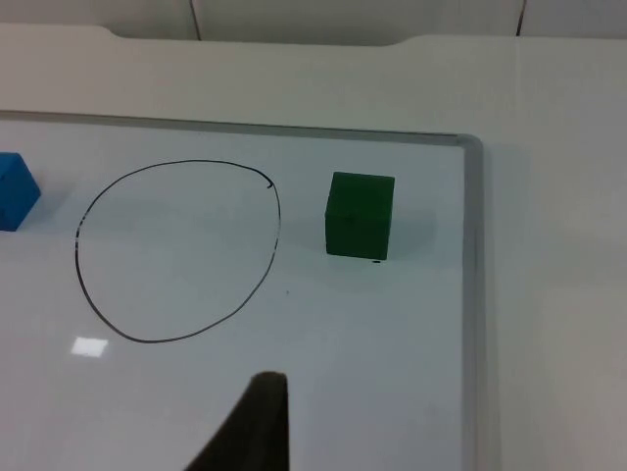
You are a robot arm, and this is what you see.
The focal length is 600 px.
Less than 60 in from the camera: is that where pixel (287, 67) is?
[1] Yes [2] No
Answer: 1
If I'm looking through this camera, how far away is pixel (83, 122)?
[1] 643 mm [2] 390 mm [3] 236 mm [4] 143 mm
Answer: 1
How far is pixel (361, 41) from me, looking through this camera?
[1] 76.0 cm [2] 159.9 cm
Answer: 1
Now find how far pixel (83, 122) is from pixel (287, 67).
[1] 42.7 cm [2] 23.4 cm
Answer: 2
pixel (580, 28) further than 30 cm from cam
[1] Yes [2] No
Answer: 1
